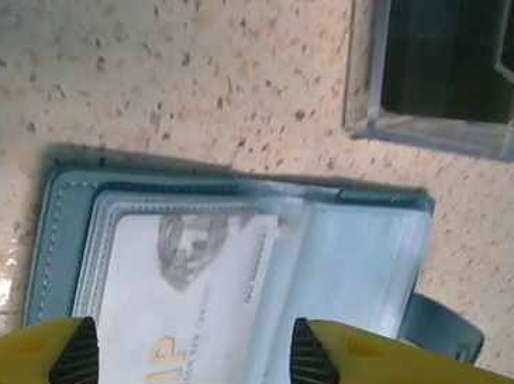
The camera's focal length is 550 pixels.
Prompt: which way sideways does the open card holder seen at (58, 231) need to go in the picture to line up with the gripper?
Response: right

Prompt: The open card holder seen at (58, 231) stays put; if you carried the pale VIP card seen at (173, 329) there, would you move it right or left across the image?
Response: left

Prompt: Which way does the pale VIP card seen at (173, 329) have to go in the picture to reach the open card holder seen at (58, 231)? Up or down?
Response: up

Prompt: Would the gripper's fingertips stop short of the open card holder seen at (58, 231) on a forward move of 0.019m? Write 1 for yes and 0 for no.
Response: 1

